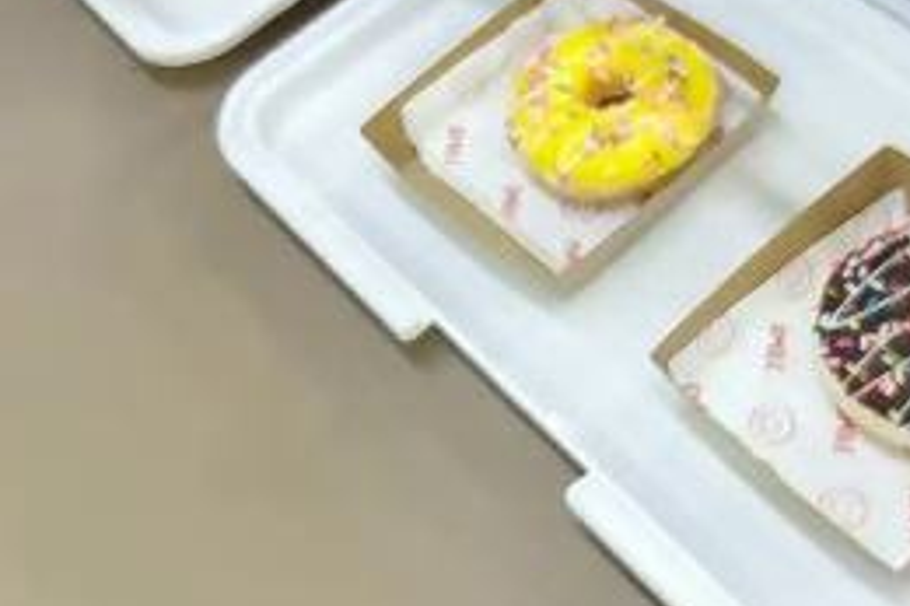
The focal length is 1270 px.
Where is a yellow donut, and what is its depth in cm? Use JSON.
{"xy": [617, 99], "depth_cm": 55.2}
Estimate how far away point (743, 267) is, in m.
0.492
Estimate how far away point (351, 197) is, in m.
0.569
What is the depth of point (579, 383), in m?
0.508
